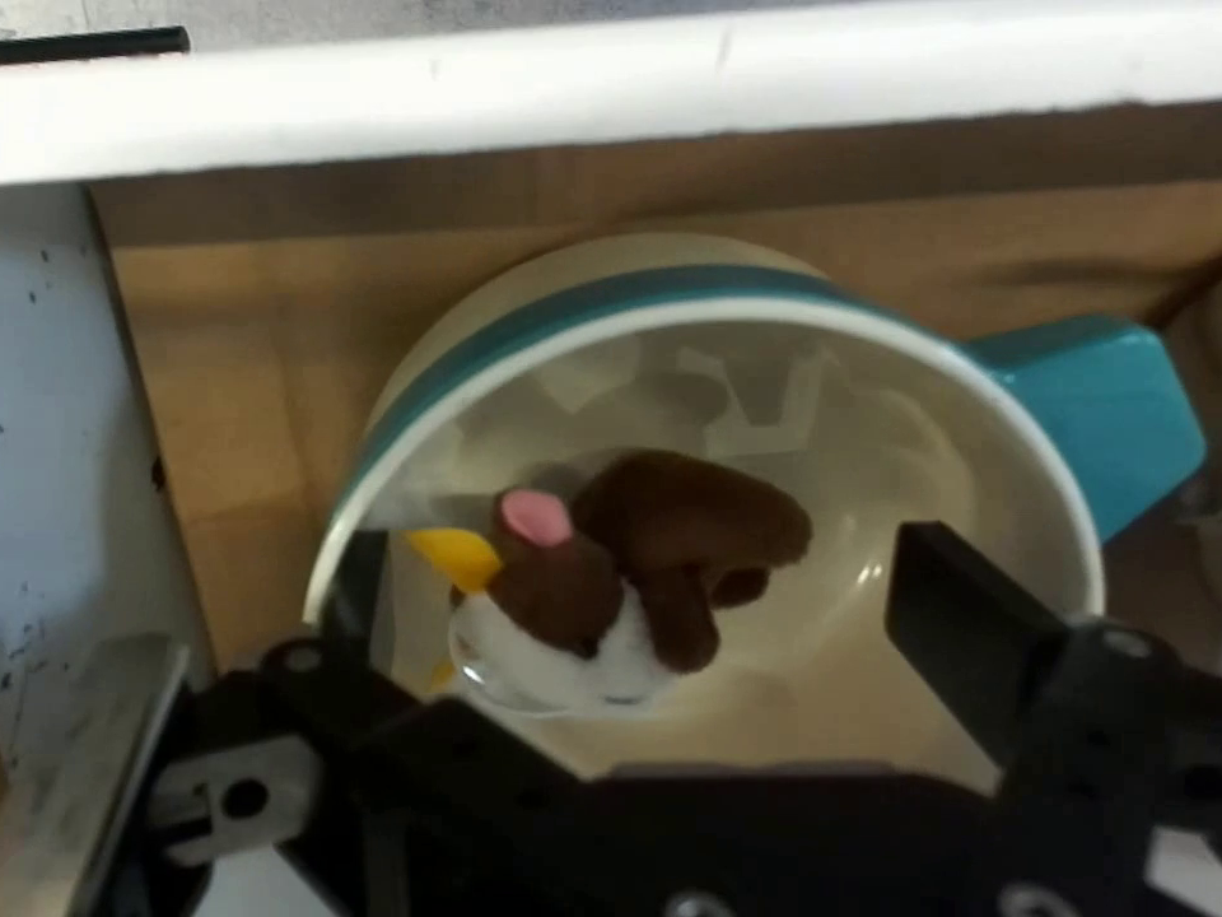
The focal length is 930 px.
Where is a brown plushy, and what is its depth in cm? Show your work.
Pixel: (681, 526)
Edges: (493, 536), (769, 576)
Span in pixels = √((769 − 493)² + (576 − 536)²) = 279 px
Actual span ≈ 5.3 cm
Depth = focal length × actual span / span in pixels = 930 × 5.3 / 279 = 17.7 cm
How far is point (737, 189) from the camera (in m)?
0.174
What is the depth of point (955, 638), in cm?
14.2
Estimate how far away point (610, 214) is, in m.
0.176
